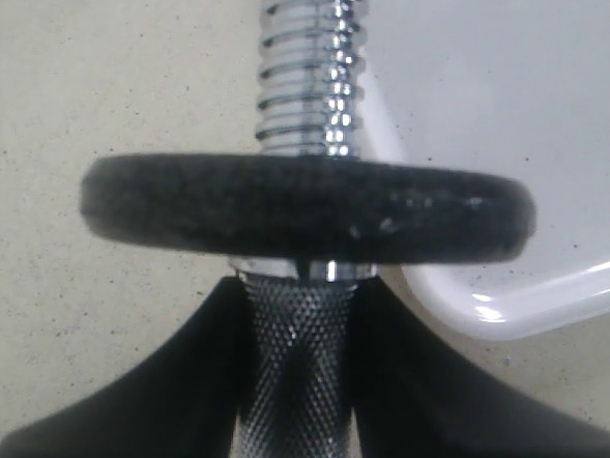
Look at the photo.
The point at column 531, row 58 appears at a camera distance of 0.233 metres.
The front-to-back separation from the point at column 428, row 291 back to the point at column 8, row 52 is 0.045 metres.
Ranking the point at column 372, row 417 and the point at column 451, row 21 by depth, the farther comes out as the point at column 451, row 21.
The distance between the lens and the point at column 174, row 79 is 0.239 metres.
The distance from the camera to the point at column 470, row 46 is 0.236 metres.
